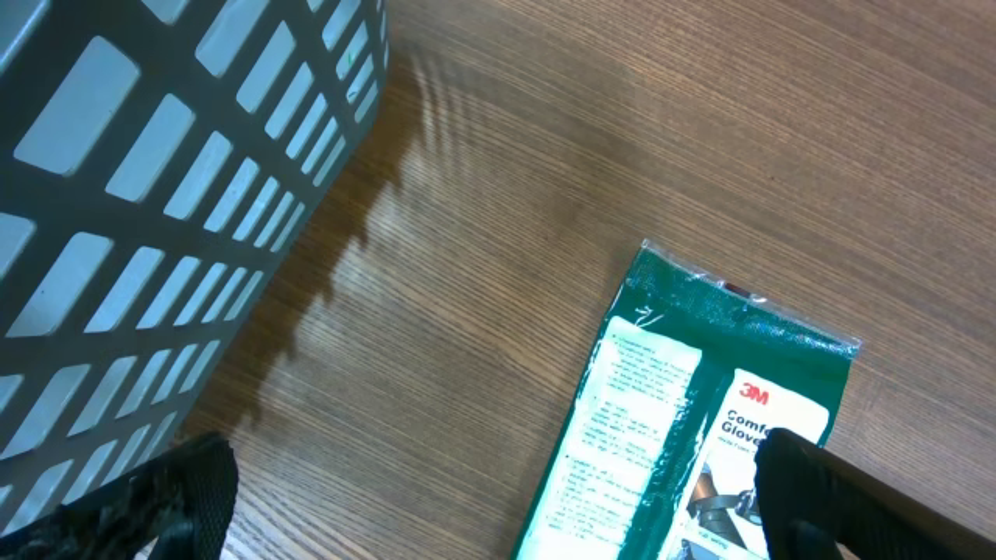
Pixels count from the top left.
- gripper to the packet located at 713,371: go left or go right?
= right
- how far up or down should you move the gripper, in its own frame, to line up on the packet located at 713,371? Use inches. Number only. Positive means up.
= -3.5
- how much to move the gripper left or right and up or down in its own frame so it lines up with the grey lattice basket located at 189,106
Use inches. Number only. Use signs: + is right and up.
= [-3.0, 2.2]
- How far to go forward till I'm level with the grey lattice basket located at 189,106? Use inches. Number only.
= 2.2
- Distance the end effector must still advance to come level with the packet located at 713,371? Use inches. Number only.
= 5.9
